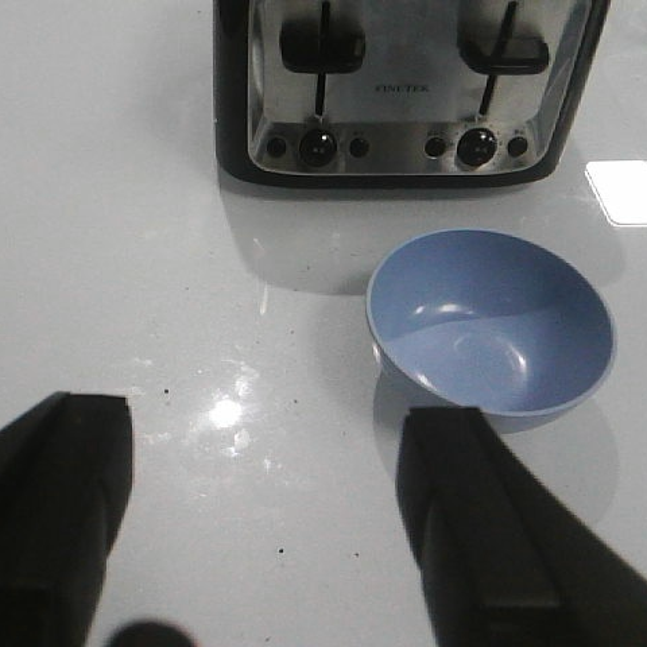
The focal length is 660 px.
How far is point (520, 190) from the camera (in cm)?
52.4
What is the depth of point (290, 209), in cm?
50.8
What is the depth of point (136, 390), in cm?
39.9
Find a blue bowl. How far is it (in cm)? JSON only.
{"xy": [483, 320], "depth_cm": 42.5}
